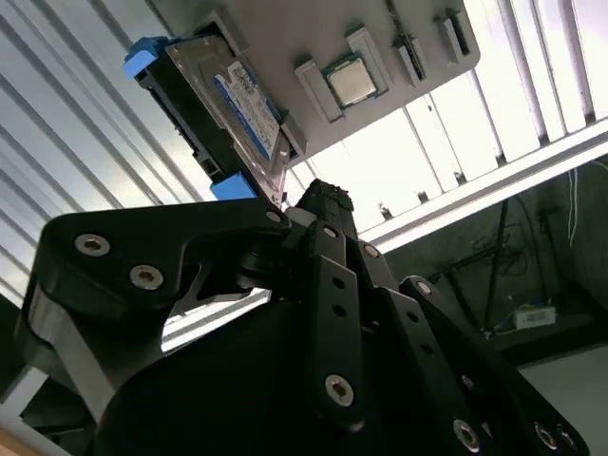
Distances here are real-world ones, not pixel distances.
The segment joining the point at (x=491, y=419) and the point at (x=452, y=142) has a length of 0.31 meters.
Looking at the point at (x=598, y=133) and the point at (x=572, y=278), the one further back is the point at (x=572, y=278).
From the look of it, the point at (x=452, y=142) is 0.35 meters from the camera.
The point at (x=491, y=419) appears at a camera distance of 0.09 meters.
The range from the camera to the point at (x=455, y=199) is 0.38 meters.
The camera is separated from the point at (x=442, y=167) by 0.37 meters.
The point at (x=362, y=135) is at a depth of 0.35 meters.
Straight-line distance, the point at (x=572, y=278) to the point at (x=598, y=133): 1.38 meters.
